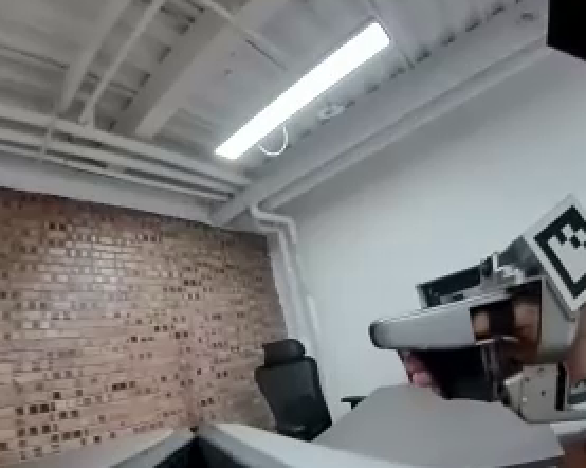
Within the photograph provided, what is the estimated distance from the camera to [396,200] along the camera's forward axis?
2836mm

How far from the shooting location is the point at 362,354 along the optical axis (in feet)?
9.112

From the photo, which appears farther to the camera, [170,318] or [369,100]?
[369,100]

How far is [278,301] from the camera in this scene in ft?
10.808

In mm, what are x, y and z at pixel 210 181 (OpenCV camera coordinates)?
(-640, -436, 2512)

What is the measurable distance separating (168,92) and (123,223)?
0.995 meters

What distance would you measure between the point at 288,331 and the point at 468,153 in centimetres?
225.2

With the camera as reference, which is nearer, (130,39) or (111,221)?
(130,39)

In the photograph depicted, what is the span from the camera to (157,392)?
1780 mm

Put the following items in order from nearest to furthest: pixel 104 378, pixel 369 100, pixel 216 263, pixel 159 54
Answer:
pixel 104 378 < pixel 159 54 < pixel 369 100 < pixel 216 263

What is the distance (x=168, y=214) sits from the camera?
245.7cm

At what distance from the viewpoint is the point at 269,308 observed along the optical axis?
10.301 ft

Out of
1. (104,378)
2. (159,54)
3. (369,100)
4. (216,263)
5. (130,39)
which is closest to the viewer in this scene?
(130,39)

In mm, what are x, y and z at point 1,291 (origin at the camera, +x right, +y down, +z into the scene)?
(-1520, 278, 1200)

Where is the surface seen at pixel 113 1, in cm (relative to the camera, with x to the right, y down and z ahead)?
(-70.0, -107.7, 112.0)

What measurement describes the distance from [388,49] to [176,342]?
258.8 centimetres

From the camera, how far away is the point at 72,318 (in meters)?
1.502

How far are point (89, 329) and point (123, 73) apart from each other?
1622mm

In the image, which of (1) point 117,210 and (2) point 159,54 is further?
(1) point 117,210

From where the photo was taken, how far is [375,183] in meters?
2.951

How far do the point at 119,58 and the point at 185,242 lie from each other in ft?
5.086

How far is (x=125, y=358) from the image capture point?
5.543 feet

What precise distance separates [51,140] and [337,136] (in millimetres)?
1929
